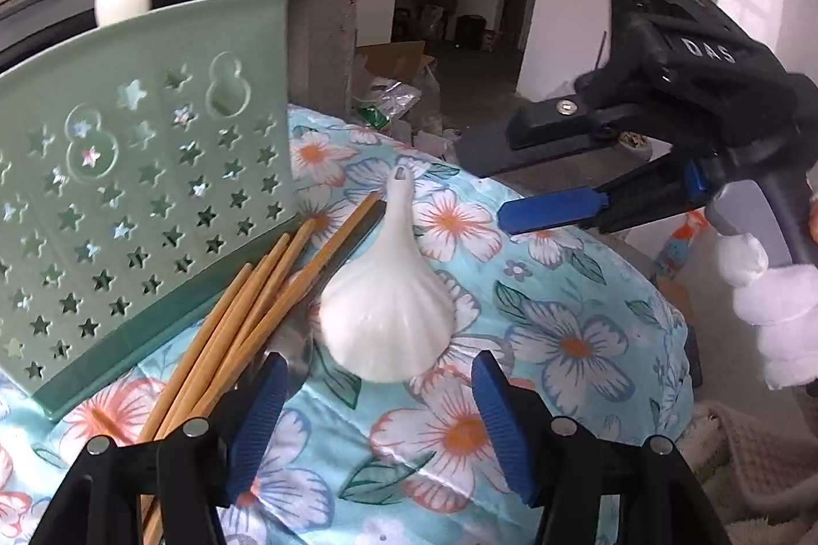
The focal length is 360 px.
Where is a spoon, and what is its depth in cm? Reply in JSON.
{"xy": [388, 307], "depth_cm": 17.9}
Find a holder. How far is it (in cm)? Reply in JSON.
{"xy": [112, 197], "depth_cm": 11.5}
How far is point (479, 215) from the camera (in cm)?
25.7
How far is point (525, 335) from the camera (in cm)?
18.2
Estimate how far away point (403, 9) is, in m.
3.608
